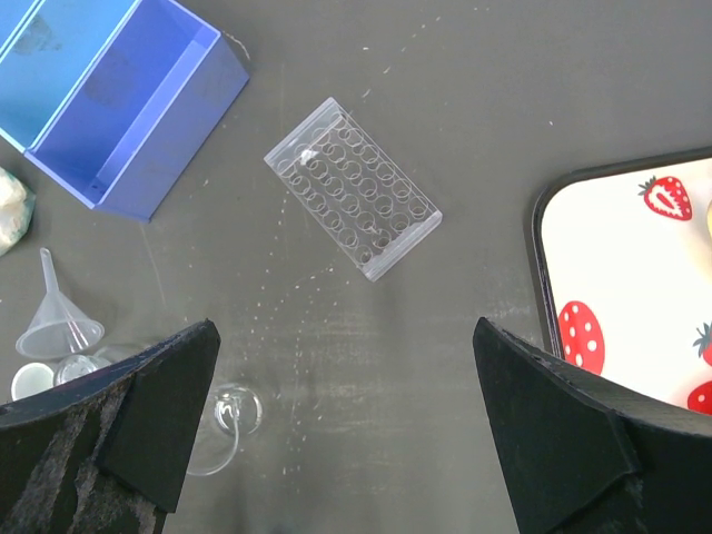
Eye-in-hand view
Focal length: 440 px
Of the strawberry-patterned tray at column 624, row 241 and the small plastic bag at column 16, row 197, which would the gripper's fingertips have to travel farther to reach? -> the small plastic bag
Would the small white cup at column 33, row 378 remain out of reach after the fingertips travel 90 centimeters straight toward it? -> no
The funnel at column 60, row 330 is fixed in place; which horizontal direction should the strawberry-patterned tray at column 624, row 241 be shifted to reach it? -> left
